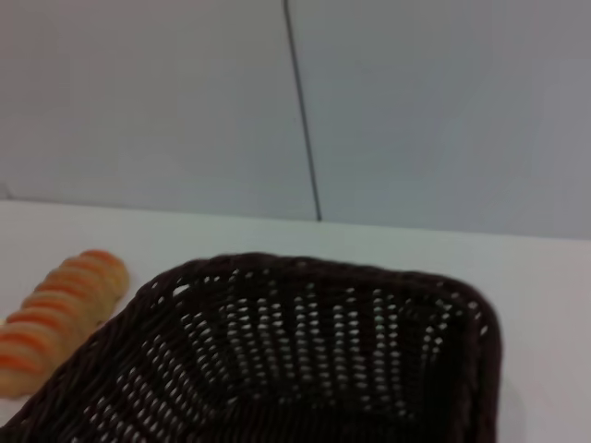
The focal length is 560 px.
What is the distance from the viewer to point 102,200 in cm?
62.7

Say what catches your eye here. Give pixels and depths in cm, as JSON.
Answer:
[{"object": "bread", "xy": [60, 309], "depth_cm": 41.3}]

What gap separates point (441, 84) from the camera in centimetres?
41.3

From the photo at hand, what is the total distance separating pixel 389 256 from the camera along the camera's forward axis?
484 millimetres

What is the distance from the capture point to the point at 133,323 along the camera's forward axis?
337mm

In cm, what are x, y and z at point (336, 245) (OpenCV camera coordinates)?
(3.2, 2.1, 50.8)

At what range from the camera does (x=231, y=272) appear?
356 mm

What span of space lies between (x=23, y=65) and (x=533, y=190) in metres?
0.472

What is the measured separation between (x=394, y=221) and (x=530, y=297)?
137 millimetres

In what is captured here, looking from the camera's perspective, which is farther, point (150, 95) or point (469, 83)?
point (150, 95)

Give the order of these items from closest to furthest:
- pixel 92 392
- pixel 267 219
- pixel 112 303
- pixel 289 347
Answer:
pixel 92 392
pixel 289 347
pixel 112 303
pixel 267 219

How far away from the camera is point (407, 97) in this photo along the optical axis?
428 millimetres

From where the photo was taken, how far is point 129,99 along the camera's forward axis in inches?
20.53

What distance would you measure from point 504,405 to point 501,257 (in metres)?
0.145

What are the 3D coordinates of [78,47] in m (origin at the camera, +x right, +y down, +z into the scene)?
(-0.198, -0.156, 0.501)

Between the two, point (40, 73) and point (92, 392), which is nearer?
point (92, 392)

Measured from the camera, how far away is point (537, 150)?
422 mm

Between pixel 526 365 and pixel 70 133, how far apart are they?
1.552ft
